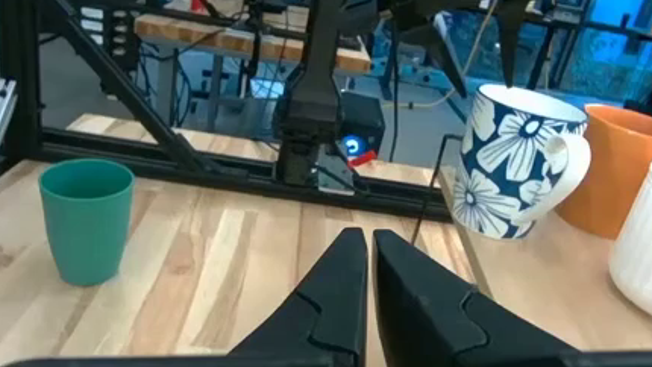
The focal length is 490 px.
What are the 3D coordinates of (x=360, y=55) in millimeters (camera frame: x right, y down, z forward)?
(115, -431, 1640)

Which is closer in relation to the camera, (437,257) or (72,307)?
(72,307)

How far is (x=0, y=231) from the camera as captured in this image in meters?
0.515

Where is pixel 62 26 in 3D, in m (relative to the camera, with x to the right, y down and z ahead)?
(-0.314, -0.188, 0.582)

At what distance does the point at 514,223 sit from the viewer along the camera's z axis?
0.385 m

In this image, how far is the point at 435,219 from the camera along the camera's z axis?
27.79 inches

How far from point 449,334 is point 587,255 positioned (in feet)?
1.244

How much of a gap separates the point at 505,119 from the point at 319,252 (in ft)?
0.983

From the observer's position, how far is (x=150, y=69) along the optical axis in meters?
1.765

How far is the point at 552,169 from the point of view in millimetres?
354

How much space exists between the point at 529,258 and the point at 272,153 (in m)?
0.492

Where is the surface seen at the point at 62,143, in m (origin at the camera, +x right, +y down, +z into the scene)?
(-0.361, -0.056, 0.677)

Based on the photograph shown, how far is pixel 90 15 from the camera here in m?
1.605

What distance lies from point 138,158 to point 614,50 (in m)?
4.948

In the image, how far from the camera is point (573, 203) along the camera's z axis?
428mm

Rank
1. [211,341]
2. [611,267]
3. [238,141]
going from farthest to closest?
[238,141], [211,341], [611,267]

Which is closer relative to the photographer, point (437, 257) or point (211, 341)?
point (211, 341)

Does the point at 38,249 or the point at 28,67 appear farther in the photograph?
the point at 28,67

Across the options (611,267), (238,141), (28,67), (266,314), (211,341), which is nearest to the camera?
(611,267)

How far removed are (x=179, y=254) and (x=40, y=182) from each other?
0.161m

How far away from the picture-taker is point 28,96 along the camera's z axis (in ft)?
2.003

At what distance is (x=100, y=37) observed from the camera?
162.3cm

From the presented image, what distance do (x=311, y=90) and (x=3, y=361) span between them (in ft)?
1.359
